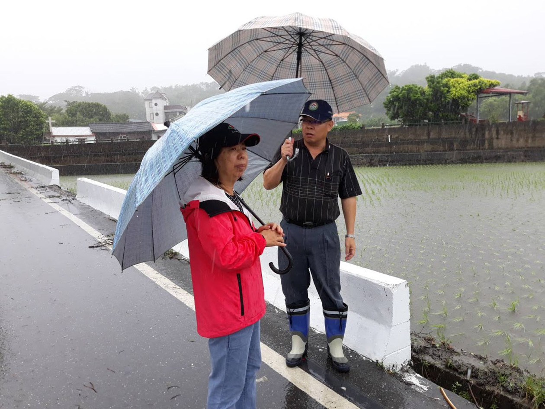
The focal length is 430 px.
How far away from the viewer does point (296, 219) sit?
279 cm

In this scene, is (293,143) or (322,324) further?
(322,324)

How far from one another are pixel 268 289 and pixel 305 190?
5.24ft

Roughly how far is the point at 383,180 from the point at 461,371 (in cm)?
1567

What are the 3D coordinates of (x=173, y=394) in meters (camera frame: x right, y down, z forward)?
(-0.61, 1.16, 2.66)

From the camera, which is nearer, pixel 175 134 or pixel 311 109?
pixel 175 134

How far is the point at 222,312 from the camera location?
190cm

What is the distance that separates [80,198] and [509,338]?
31.7 feet

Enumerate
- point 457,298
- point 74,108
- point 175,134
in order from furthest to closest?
point 74,108 → point 457,298 → point 175,134

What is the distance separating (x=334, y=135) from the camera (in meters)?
31.0

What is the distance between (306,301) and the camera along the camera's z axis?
2936mm

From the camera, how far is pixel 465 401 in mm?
2578

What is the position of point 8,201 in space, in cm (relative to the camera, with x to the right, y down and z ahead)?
(-675, -9, 1109)

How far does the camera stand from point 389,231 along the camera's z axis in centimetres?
842

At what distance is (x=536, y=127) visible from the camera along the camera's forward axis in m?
29.0

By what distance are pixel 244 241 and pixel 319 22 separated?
1722 millimetres

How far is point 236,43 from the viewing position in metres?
3.10

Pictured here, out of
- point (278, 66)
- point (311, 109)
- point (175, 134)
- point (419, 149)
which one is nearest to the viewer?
point (175, 134)

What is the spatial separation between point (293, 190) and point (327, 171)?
250mm

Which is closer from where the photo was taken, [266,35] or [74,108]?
[266,35]

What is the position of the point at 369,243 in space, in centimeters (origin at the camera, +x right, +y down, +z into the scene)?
(169, 67, 759)

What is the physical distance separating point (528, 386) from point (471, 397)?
1.08 feet

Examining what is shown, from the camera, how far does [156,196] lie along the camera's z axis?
2139 mm
